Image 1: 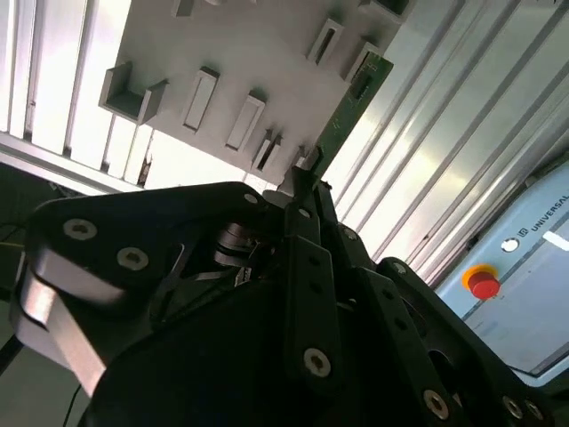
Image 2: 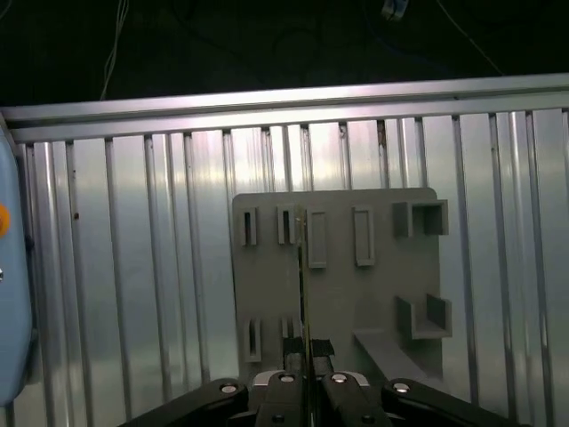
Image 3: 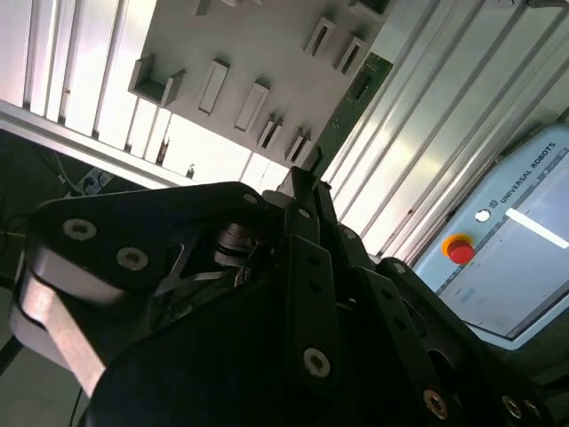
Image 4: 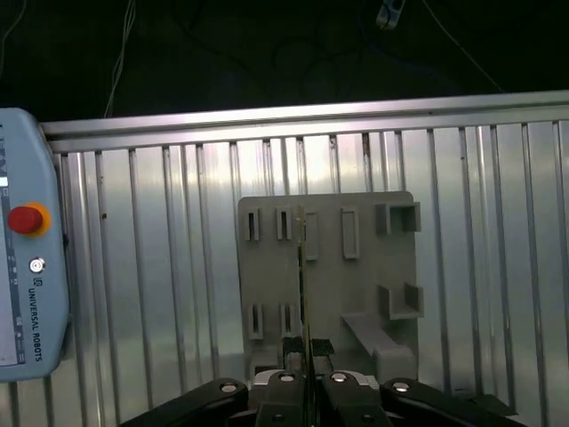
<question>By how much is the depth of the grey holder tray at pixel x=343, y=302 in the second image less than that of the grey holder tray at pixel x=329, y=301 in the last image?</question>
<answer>0.060 meters</answer>
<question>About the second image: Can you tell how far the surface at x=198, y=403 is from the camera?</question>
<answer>around 0.097 meters</answer>
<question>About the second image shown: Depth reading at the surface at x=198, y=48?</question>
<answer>around 1.158 meters</answer>
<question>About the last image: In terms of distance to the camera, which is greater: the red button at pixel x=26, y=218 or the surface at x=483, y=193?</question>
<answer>the surface at x=483, y=193</answer>
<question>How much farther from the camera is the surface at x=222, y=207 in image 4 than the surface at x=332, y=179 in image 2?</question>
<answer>0.057 meters</answer>
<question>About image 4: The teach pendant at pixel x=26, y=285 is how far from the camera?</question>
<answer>around 0.376 meters</answer>
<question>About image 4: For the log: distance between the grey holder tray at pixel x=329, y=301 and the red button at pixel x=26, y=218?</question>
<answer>around 0.338 meters</answer>
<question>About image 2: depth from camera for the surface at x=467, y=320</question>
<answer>around 0.366 meters</answer>
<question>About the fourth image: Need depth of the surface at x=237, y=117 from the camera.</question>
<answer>around 0.418 meters</answer>
